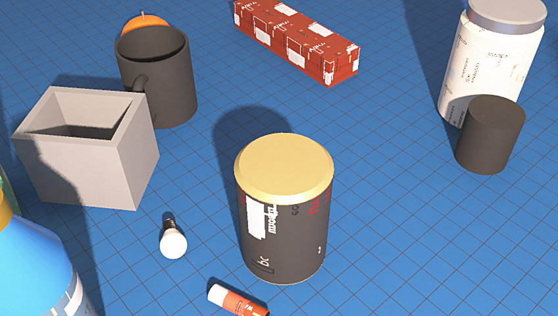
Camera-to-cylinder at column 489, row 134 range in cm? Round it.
approximately 48cm
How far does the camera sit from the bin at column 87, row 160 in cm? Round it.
approximately 44cm
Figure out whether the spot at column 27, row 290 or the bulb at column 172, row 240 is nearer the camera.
the spot at column 27, row 290
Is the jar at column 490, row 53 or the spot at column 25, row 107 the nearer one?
the jar at column 490, row 53
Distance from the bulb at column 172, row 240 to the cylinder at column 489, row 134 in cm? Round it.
approximately 31cm
